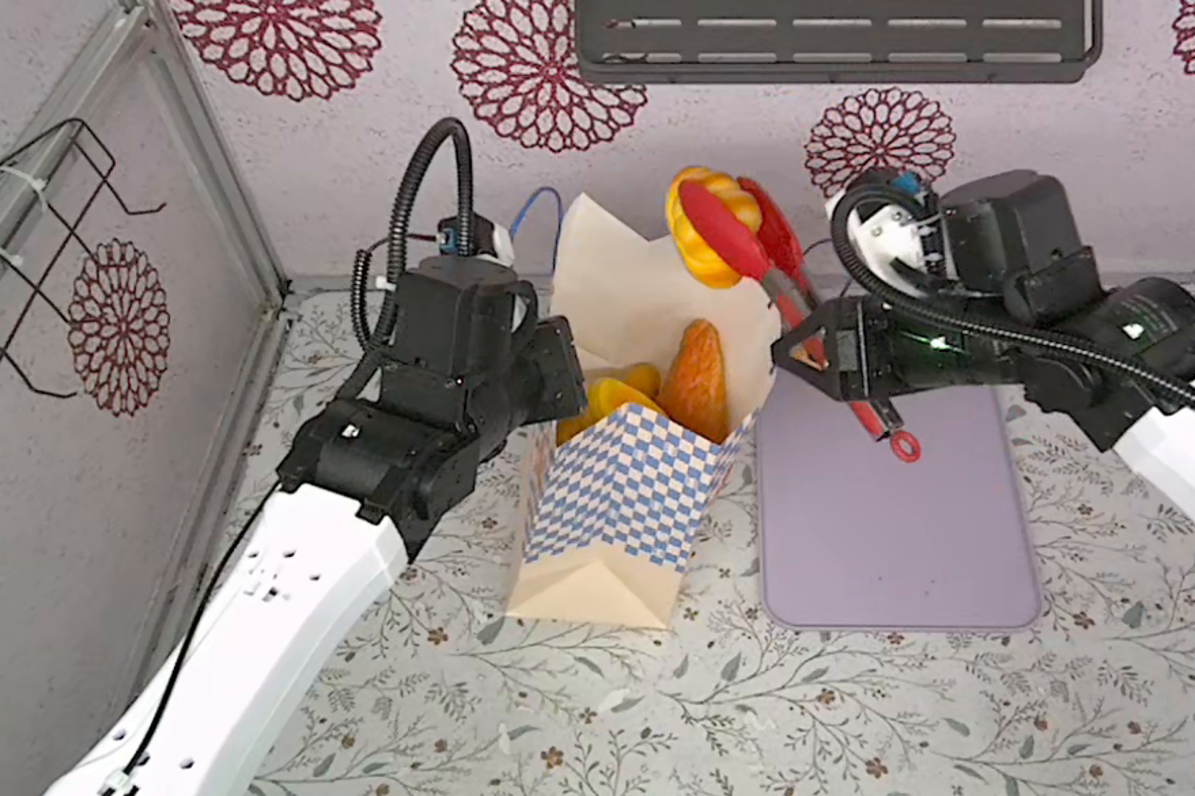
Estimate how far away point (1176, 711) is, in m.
0.91
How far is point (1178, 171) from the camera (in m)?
1.16
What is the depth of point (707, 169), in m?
0.75
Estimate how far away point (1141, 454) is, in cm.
50.6
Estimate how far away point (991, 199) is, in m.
0.55
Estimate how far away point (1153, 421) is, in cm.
49.0
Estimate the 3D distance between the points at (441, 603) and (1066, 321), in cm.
67.3
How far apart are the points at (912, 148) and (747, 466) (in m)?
0.41
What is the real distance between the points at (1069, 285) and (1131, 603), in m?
0.54
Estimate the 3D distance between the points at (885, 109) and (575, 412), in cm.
60.5
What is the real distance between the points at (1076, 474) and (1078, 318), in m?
0.59
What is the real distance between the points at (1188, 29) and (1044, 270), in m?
0.66
